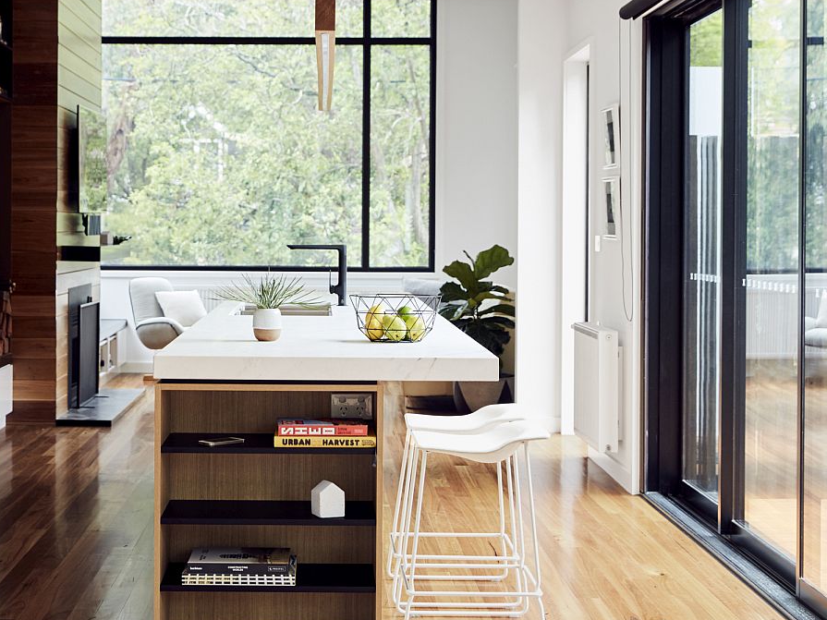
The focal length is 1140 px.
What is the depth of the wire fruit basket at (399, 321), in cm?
324.0
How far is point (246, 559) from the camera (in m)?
3.03
